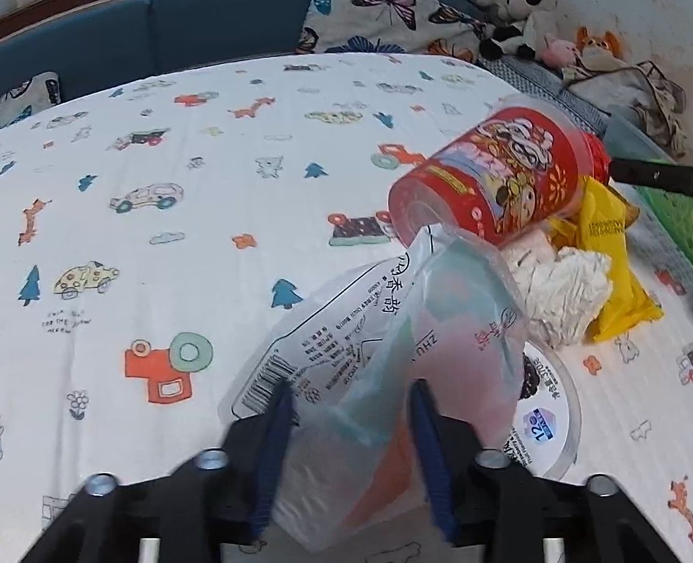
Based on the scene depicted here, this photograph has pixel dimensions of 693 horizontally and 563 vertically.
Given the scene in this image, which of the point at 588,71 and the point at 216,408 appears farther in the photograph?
the point at 588,71

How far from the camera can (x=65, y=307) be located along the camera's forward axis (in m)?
0.172

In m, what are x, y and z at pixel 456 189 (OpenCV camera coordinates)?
(0.052, -0.043, 0.170)

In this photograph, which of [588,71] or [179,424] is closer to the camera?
[179,424]

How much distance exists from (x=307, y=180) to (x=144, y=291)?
130 millimetres

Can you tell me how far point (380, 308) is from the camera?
11.8 cm

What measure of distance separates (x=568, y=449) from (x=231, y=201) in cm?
23.4

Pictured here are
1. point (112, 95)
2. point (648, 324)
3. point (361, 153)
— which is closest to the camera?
point (648, 324)

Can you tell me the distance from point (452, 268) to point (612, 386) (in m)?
0.141

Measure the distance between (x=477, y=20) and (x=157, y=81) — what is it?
1.198 metres

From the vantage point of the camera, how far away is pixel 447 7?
3.285 ft

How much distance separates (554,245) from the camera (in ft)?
0.768

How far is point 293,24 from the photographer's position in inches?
37.93

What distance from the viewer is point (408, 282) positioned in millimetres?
123

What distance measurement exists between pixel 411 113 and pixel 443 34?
3.126 ft

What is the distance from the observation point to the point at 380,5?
36.04 inches

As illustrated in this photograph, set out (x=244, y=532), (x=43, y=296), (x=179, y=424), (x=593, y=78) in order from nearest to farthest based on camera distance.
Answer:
(x=244, y=532), (x=179, y=424), (x=43, y=296), (x=593, y=78)

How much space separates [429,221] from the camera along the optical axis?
186mm

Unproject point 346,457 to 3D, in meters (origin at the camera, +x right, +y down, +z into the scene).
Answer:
(0.000, 0.050, 0.101)

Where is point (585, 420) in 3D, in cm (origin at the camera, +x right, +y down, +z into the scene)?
(12.4, 7.1, 15.9)

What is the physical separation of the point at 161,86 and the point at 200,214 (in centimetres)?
24.8

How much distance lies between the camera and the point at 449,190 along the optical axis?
0.558 ft

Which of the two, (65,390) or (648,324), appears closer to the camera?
(65,390)
